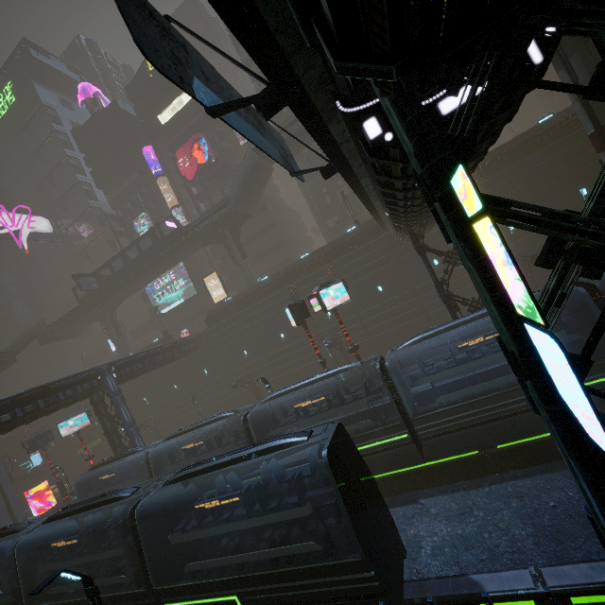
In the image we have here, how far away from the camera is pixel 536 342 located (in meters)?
3.37

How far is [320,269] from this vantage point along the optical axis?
1270 inches

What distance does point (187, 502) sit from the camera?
12.6 meters

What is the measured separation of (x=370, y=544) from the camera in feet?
26.6

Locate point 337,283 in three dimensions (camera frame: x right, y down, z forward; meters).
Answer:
(2.37, -1.29, 20.19)

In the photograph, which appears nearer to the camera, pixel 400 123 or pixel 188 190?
pixel 400 123

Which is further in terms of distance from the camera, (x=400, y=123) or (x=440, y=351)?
(x=440, y=351)

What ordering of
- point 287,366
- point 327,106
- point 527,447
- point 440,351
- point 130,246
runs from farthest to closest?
1. point 130,246
2. point 287,366
3. point 440,351
4. point 527,447
5. point 327,106

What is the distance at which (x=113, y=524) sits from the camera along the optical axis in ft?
43.8

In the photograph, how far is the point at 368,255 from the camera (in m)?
30.5

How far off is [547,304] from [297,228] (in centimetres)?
5163

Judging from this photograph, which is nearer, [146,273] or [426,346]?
[426,346]

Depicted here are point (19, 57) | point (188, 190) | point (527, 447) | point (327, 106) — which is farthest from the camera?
point (19, 57)

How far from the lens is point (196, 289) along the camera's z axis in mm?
50312

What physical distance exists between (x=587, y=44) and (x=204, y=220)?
34175 millimetres

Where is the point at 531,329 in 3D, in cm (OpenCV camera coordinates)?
(250, 29, 330)

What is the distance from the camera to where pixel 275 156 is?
922 centimetres

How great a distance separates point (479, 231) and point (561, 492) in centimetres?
1244

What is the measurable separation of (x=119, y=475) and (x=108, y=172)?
51.8 meters

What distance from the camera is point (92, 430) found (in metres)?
47.8

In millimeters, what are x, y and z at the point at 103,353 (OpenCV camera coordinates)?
(-43621, 11087, 66312)

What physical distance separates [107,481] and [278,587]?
19.5 m

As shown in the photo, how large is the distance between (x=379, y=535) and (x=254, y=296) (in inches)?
1156
